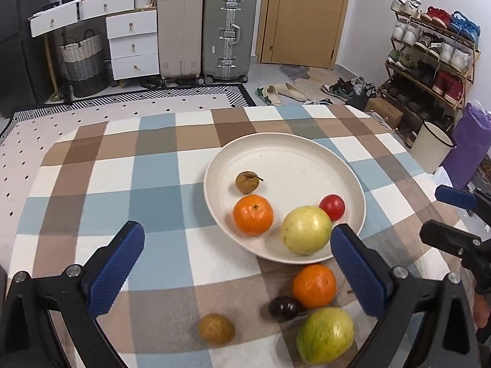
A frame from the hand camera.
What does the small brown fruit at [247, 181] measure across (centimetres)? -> 3.1 centimetres, roughly.
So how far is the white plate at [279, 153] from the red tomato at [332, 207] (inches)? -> ~5.6 inches
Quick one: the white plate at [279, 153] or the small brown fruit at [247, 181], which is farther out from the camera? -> It's the white plate.
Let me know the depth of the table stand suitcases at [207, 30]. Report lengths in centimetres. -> About 152.7 centimetres.
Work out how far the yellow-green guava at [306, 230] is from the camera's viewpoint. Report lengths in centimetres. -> Approximately 22.1 centimetres.
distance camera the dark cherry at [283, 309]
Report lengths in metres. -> Around 0.181 metres.
